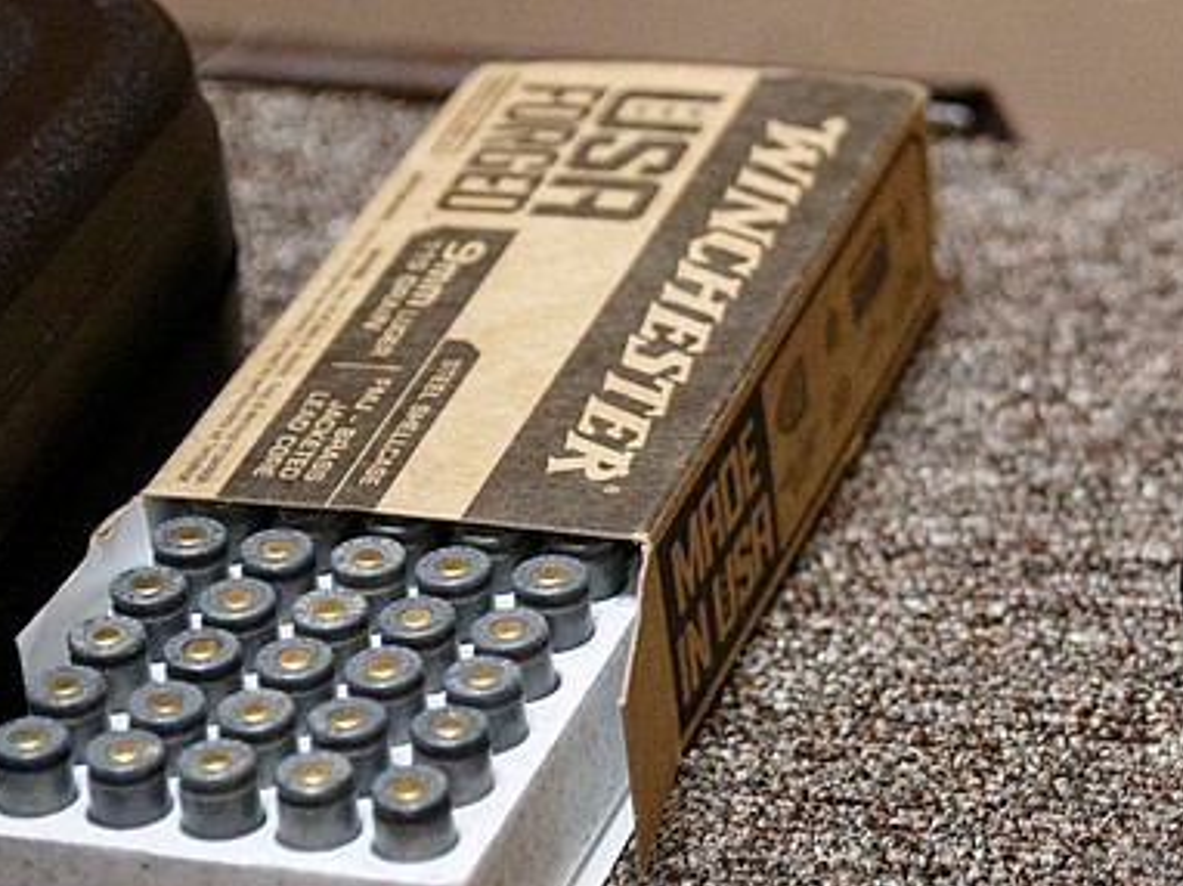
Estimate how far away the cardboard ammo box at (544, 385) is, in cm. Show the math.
Opposite edges: (153, 494), (921, 98)
Physical size: about 10.7 cm
Size in the image = sqrt((921 - 153)^2 + (494 - 98)^2) = 864 px
Focal length: about 5750 px
Distance from the camera = focal length * physical size / size in the image = 5750 * 10.7 / 864 = 71.2 cm
